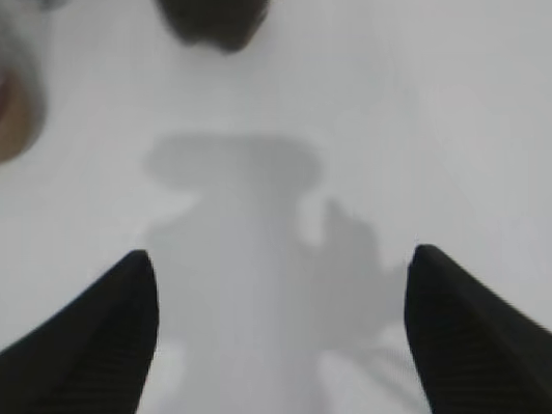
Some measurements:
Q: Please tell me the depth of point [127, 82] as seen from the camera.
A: 30.8 cm or so.
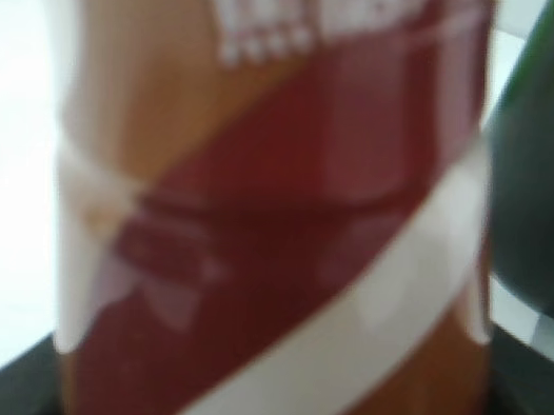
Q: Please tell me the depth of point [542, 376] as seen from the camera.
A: 7.6 cm or so.
